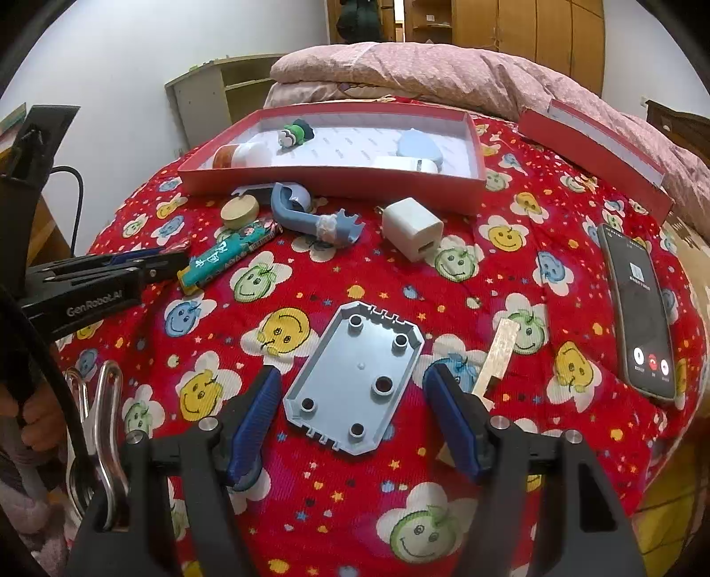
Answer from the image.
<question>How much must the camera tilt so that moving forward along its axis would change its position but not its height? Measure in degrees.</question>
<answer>53</answer>
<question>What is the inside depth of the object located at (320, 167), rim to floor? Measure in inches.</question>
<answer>1.1</answer>
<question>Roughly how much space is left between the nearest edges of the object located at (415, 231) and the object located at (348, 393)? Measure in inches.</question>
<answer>1.6</answer>
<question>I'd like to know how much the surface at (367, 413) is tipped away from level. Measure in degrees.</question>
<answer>3</answer>
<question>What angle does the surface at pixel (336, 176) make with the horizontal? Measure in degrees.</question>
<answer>82</answer>
